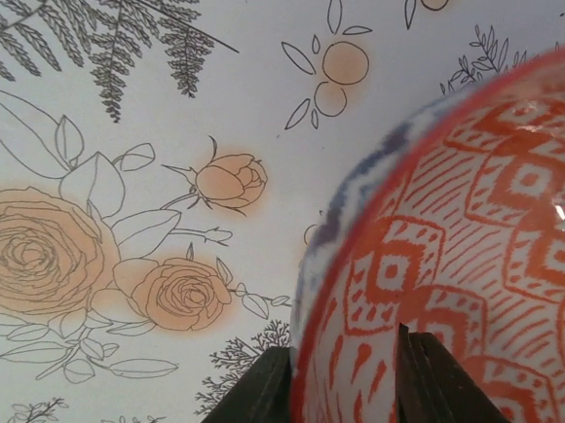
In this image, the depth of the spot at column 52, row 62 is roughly 0.10 metres.
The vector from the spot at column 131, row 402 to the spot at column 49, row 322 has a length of 0.04 metres.
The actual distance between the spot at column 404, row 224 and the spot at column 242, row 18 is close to 0.07 metres.
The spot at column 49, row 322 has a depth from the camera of 0.13 metres.
